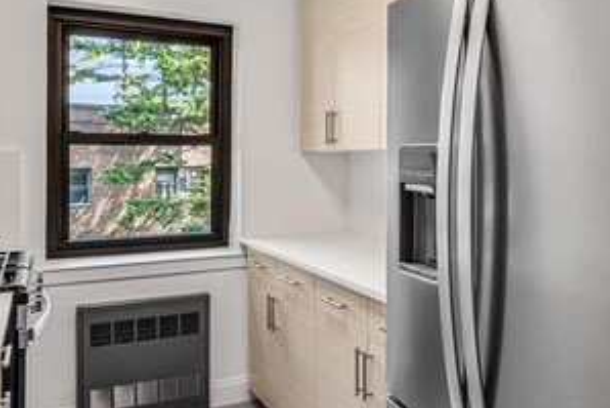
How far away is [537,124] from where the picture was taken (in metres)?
1.09

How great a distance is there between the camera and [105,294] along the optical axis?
126 inches

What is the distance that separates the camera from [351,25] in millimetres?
2903

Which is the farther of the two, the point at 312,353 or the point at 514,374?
the point at 312,353

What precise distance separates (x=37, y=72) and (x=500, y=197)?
8.40ft

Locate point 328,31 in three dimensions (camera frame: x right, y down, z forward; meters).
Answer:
(0.13, -0.89, 3.16)

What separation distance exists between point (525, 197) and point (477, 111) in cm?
21

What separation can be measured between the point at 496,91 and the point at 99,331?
252 centimetres

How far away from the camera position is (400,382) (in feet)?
5.22

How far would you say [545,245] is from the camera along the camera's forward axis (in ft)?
3.54

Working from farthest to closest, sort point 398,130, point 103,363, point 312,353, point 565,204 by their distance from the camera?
point 103,363 → point 312,353 → point 398,130 → point 565,204

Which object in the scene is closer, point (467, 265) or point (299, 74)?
point (467, 265)

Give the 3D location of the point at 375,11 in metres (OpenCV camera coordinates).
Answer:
(0.32, -0.85, 2.67)

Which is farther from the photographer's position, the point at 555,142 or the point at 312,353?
the point at 312,353

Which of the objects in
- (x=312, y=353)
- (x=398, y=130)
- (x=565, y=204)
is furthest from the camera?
(x=312, y=353)

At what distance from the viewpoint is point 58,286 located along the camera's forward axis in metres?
3.13

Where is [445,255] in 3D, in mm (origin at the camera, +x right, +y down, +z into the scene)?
(295, 105, 1276)

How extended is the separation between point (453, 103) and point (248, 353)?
2514mm

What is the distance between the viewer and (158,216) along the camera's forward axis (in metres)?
3.51

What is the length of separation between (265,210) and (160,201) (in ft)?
1.82

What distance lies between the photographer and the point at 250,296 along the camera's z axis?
3.43 meters

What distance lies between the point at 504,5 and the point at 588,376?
27.4 inches

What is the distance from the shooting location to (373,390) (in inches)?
82.6
